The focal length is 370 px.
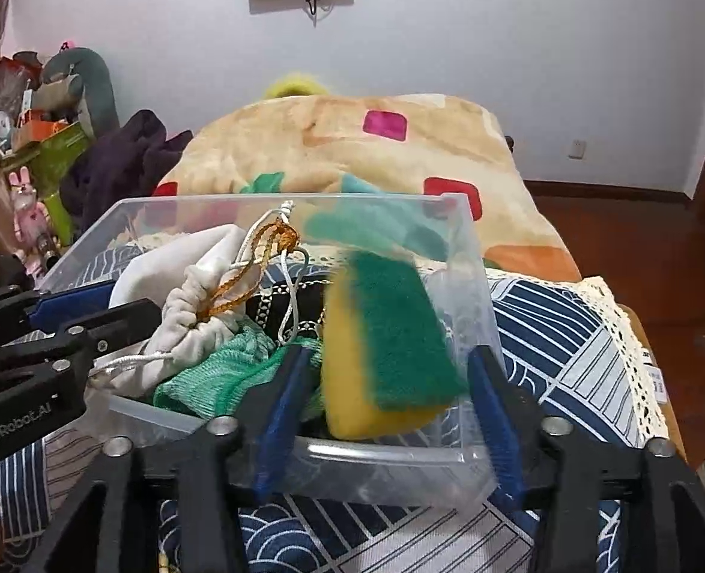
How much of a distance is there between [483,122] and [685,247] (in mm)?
1398

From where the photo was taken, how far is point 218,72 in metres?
1.288

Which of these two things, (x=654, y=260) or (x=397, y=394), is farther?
(x=654, y=260)

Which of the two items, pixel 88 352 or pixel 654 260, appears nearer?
pixel 88 352

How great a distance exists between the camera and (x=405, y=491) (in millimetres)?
125

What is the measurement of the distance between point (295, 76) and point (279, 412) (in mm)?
1509

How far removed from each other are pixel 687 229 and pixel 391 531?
6.895ft

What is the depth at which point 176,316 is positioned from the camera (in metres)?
0.148

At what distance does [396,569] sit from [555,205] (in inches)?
67.94

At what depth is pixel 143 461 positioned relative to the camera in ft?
0.228

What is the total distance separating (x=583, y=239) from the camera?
4.272 ft

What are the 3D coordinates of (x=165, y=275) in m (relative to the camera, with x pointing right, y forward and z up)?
(-0.094, 0.169, 0.004)

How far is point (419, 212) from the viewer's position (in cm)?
21.8

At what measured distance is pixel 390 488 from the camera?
12.4 centimetres

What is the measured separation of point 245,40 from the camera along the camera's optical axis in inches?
47.20

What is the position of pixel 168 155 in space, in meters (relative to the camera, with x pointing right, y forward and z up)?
(-0.382, 0.660, 0.260)

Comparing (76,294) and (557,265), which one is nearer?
(76,294)
